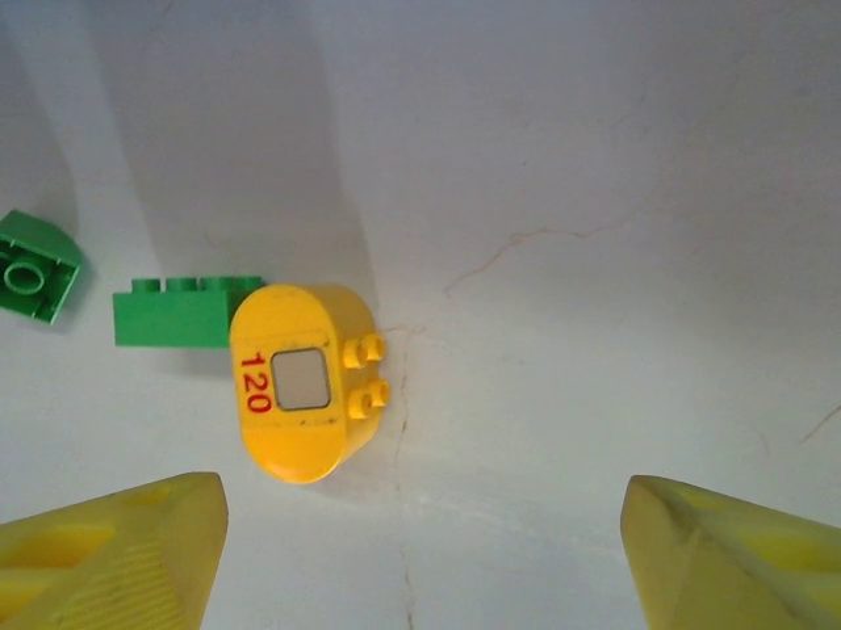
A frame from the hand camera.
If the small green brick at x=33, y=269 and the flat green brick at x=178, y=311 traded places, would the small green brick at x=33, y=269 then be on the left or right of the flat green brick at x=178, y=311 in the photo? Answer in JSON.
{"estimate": "right"}
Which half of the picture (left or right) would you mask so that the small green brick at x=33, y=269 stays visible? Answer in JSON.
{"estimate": "right"}
